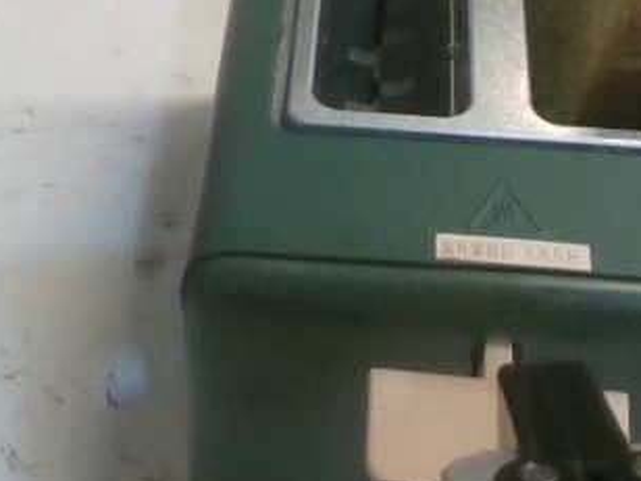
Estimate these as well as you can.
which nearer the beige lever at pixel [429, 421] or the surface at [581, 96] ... the beige lever at pixel [429, 421]
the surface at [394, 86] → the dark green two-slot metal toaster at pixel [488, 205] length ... 15.4 cm
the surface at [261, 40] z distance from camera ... 28.1 cm
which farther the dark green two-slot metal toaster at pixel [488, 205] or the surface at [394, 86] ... the surface at [394, 86]
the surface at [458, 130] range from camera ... 26.2 cm
